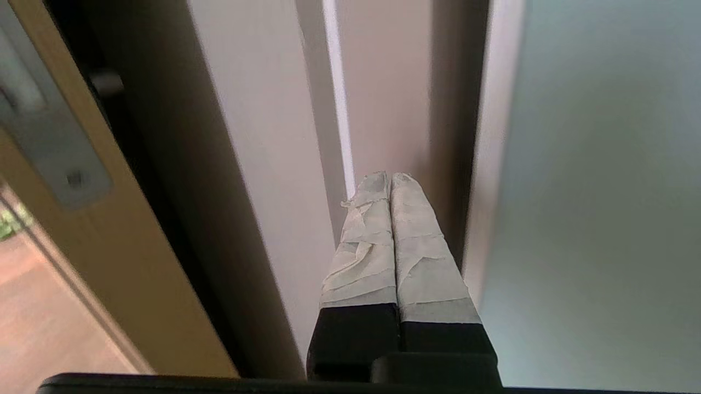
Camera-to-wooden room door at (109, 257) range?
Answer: Around 168 mm.
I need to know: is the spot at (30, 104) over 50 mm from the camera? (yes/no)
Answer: Yes.
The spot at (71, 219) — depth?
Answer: The spot at (71, 219) sits about 151 mm away.
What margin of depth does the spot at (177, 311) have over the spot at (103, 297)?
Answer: Looks like 38 mm.
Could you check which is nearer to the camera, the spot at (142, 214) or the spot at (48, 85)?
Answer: The spot at (48, 85) is nearer.
